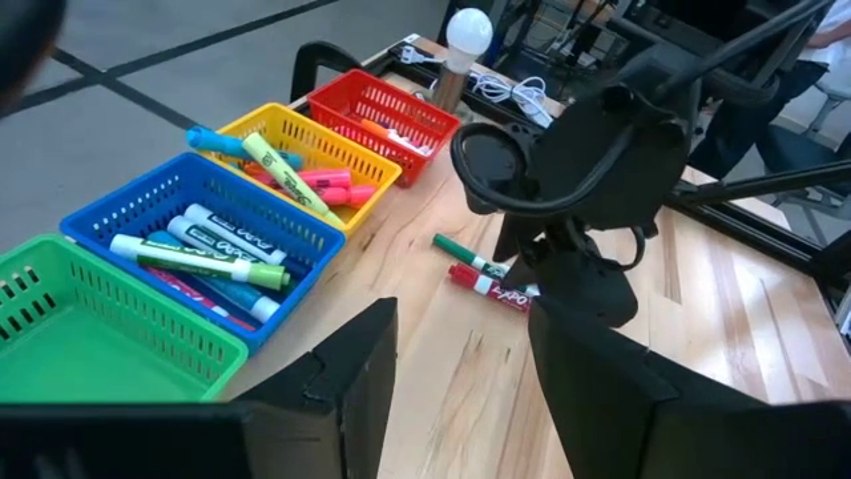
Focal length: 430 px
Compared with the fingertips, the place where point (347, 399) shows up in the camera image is lower.
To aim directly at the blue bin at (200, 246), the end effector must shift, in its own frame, down.
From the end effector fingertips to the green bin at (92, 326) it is 29.8cm.
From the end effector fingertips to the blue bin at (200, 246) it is 29.9cm.
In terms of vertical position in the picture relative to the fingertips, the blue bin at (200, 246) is further up.
